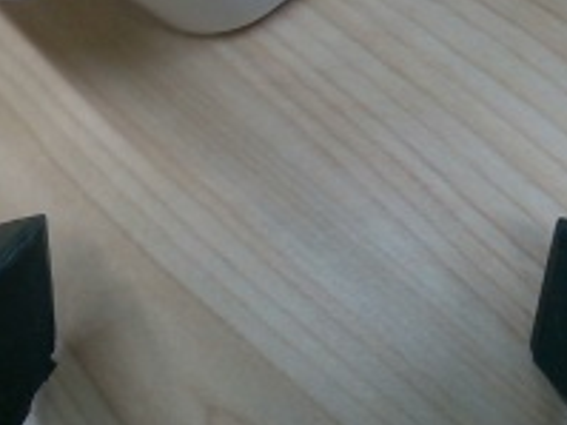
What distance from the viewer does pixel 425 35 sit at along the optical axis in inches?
5.43

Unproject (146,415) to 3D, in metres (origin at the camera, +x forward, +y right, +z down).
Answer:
(0.096, -0.022, 0.032)

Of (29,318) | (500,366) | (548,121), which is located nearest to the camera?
(29,318)

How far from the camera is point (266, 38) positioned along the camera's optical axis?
136 millimetres

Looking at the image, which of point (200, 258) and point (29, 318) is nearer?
point (29, 318)

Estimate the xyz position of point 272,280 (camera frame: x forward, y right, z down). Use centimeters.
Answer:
(10.8, -0.2, 1.2)

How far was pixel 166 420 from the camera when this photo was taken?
0.314 feet

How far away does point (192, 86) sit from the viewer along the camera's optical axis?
129mm

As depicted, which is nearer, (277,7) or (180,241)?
(180,241)

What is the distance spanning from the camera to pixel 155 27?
13.7 cm

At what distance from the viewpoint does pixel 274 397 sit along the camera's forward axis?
0.10m

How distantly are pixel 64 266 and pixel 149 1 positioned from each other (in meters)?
0.05

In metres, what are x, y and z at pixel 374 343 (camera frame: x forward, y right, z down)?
(0.104, 0.015, 0.022)

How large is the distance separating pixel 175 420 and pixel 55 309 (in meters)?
0.03

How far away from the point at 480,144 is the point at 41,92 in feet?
0.29

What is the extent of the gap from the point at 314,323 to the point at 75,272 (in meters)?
0.04

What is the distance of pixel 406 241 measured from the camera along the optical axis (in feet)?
0.37

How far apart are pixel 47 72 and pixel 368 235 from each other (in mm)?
76

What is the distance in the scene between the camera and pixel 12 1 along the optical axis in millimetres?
140

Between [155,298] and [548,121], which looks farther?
[548,121]

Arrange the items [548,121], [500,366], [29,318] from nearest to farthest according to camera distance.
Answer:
[29,318] → [500,366] → [548,121]

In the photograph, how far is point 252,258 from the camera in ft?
0.36

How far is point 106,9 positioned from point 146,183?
0.05m
